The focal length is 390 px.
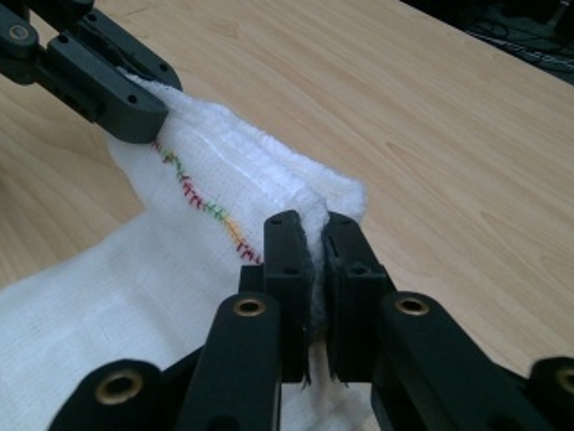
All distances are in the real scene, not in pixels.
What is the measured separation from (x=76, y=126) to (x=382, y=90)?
0.747ft

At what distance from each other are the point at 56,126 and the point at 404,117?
0.24 metres

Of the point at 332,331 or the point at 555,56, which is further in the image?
the point at 555,56

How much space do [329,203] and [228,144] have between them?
0.04 m

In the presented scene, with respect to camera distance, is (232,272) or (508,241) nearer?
(232,272)

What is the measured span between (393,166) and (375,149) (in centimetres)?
1.8

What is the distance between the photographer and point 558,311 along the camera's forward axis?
202 mm

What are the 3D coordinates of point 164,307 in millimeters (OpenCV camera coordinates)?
(-55, 42, 174)

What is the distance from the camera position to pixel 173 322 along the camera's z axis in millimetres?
171

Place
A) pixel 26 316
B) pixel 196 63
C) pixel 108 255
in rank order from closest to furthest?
pixel 26 316
pixel 108 255
pixel 196 63

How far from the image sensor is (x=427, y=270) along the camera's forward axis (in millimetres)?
211

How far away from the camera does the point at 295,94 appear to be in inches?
11.75

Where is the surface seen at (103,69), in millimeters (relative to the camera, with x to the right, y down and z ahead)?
(-61, -49, 128)

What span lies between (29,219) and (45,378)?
0.306 ft

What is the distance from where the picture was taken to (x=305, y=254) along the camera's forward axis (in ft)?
0.29

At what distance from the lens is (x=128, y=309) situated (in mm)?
178

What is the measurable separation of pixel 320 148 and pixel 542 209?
0.470 ft

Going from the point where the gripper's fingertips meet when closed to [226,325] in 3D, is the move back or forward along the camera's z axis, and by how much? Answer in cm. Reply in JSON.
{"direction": "back", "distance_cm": 5.1}

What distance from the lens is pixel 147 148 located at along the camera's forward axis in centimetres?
14.1

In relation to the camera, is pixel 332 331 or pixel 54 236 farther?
pixel 54 236

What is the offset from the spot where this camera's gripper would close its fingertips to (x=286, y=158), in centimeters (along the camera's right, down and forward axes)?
(-0.6, -2.4, 0.9)

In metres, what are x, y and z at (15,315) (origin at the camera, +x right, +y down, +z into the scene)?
(-0.127, 0.046, 0.177)

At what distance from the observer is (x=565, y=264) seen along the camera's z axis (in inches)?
8.66

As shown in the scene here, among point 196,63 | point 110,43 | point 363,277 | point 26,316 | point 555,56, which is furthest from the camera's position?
point 555,56

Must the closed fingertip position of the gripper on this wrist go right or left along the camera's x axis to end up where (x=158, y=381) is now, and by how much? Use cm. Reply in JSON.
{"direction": "left", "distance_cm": 2.3}

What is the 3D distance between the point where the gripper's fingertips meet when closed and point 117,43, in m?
0.10

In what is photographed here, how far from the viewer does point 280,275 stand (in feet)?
0.24
